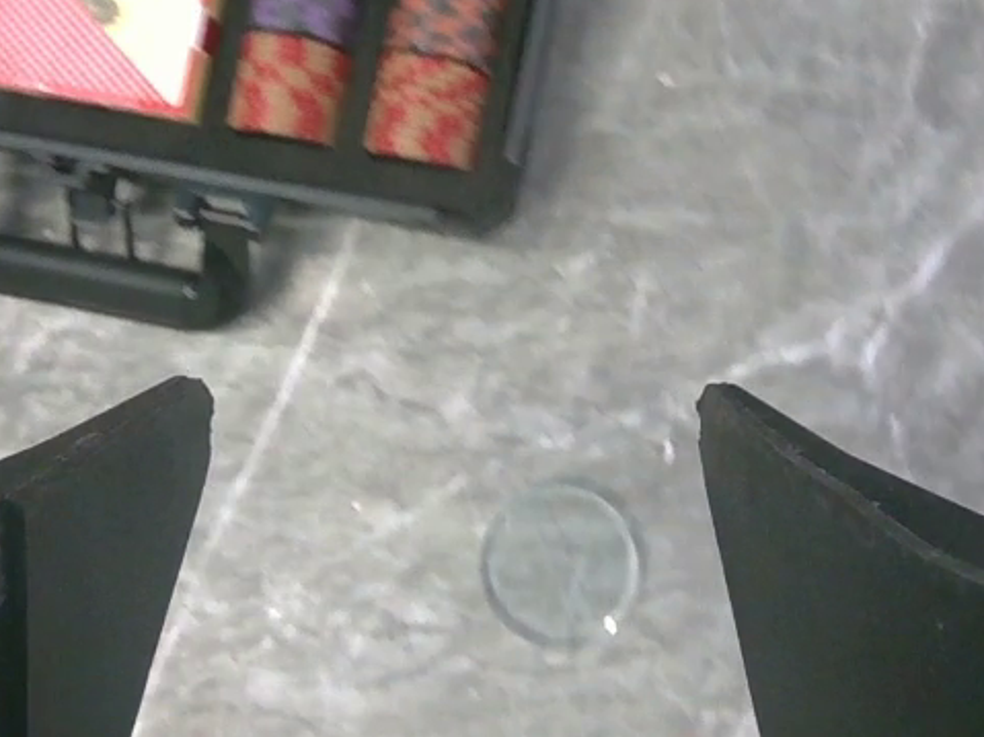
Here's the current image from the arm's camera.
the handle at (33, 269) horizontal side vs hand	left
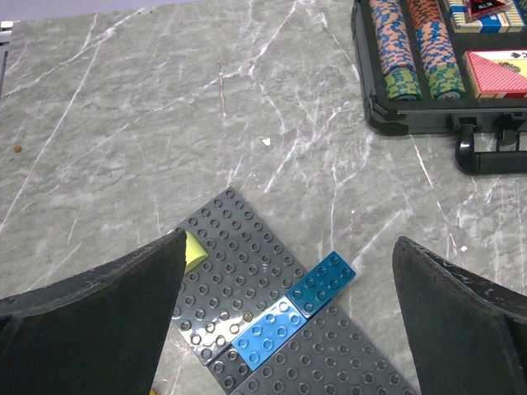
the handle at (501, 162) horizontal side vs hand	right
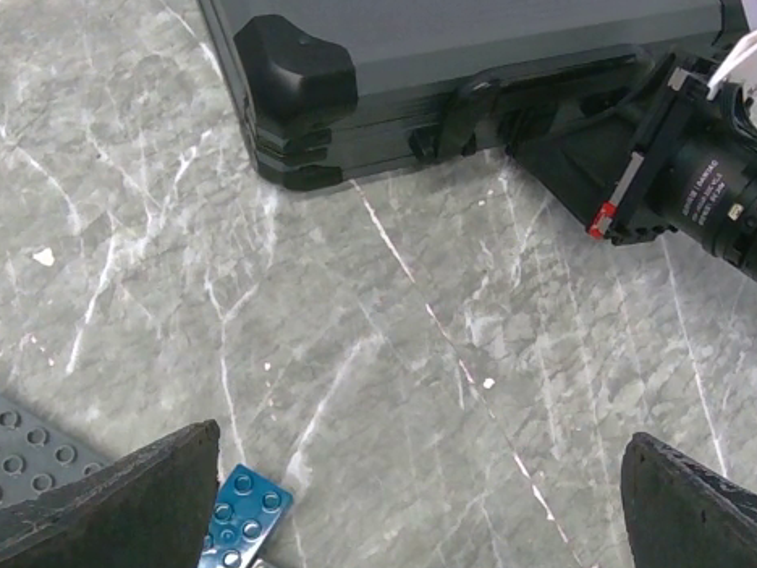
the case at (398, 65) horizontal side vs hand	left
